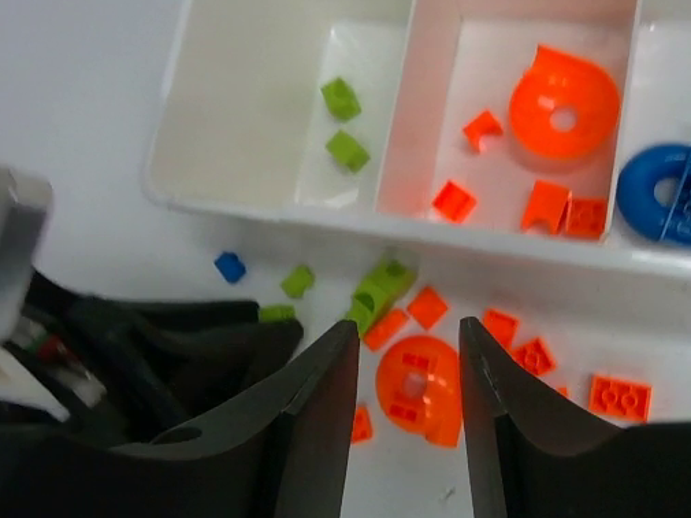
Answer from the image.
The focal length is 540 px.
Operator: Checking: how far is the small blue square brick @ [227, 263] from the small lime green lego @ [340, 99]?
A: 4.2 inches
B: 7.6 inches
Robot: A
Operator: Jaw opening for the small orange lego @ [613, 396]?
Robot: 0.6 inches.
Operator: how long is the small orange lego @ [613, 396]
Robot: 0.9 inches.
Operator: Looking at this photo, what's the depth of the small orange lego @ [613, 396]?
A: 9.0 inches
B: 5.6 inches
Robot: A
